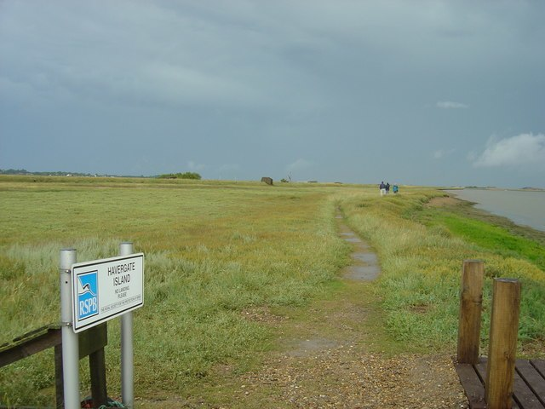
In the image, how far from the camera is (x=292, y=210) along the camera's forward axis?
123 feet

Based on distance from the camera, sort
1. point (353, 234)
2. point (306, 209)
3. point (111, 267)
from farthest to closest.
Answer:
point (306, 209)
point (353, 234)
point (111, 267)

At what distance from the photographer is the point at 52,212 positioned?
107 feet

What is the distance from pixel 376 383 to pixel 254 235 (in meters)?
13.8

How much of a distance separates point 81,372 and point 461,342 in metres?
4.49

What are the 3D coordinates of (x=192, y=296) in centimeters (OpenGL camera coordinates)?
(-148, -172, -923)

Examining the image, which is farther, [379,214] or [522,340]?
[379,214]

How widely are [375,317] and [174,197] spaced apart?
4802cm

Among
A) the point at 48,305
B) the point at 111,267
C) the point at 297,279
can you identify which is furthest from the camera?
the point at 297,279

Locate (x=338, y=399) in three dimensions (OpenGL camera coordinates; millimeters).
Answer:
(706, -2081, -5305)

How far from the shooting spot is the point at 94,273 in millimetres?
3590

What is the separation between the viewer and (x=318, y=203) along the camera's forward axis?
47812mm

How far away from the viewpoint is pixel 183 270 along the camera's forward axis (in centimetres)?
1188

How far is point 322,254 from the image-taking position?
1452 centimetres

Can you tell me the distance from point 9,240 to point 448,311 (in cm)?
1720

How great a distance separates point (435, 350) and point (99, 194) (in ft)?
172

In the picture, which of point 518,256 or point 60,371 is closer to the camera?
point 60,371

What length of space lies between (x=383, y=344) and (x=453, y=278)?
166 inches

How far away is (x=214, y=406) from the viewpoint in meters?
5.15

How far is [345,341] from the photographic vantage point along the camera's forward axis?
24.2ft

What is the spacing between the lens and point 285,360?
21.5 ft

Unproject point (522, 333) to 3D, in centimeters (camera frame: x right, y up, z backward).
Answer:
(369, -191, -733)

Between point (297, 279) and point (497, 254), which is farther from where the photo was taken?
point (497, 254)
